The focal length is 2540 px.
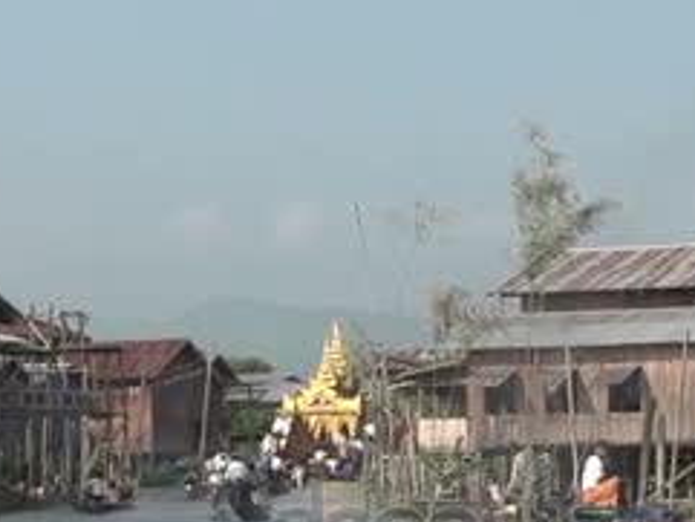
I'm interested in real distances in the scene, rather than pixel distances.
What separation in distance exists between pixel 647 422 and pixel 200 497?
70.8 feet

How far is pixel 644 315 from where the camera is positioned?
158ft

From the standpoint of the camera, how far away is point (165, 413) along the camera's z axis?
79.9 meters

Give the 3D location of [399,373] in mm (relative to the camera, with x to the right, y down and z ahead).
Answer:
(1100, 2391, 54163)

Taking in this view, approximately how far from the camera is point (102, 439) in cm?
6472

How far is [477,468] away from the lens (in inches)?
1844

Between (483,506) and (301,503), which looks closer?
(483,506)

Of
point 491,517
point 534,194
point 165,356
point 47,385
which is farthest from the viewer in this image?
point 165,356

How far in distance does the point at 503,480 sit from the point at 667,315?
4.73m

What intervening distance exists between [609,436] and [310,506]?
968cm

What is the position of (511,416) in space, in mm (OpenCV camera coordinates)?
(3082, 2926, 47710)

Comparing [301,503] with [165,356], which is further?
[165,356]

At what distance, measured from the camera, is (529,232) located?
5180cm

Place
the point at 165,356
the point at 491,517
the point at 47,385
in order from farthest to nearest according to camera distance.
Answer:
the point at 165,356 → the point at 47,385 → the point at 491,517

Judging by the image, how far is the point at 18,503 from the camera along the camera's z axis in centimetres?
5520

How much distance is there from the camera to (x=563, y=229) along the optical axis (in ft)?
170

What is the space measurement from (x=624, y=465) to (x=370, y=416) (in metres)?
10.7

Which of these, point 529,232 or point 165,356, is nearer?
point 529,232

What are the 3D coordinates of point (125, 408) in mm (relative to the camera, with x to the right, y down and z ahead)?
(-6062, 4033, 70247)

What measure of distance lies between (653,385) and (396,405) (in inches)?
299

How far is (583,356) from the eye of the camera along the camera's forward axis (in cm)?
4730

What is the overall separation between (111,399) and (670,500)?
97.2 ft

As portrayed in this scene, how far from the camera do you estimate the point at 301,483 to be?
69412 millimetres
